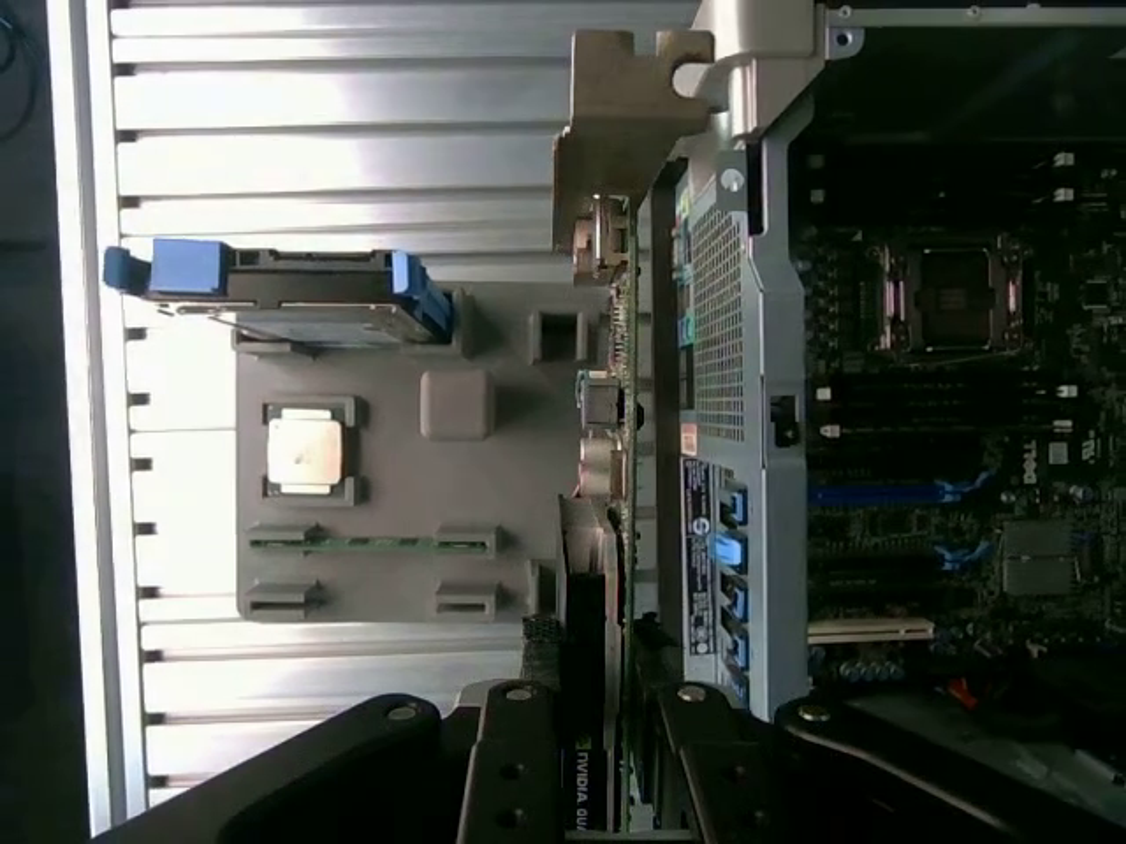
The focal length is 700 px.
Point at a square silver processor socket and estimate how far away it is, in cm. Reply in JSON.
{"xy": [303, 438], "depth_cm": 40.3}
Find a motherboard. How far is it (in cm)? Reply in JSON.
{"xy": [963, 271], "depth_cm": 41.1}
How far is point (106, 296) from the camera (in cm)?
42.1
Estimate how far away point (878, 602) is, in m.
0.417
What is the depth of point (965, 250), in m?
0.410
